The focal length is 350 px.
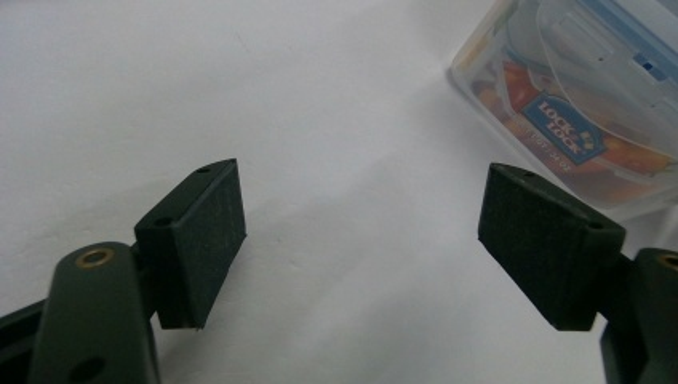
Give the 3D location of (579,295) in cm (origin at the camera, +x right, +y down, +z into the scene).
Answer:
(5.2, 2.2, 7.5)

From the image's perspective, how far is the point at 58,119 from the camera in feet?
0.37

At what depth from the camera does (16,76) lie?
115 mm

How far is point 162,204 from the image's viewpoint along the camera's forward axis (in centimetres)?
7.5

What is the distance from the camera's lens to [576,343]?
136mm

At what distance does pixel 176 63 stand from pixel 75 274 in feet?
0.33

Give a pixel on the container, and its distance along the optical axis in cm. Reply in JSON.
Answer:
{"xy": [576, 103], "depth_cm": 13.8}

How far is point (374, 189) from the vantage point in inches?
5.47

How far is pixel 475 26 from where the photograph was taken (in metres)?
0.21

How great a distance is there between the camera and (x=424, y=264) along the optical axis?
0.13 metres

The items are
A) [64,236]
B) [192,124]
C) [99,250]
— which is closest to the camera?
[99,250]

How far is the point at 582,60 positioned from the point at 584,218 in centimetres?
8.7

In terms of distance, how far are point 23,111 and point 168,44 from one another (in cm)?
5.5

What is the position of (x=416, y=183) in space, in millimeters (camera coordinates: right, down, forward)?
(33, -4, 146)

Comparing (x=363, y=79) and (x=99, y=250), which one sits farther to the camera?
(x=363, y=79)

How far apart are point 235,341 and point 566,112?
15.2cm

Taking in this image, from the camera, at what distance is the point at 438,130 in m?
0.16

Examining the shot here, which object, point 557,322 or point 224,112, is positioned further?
point 224,112
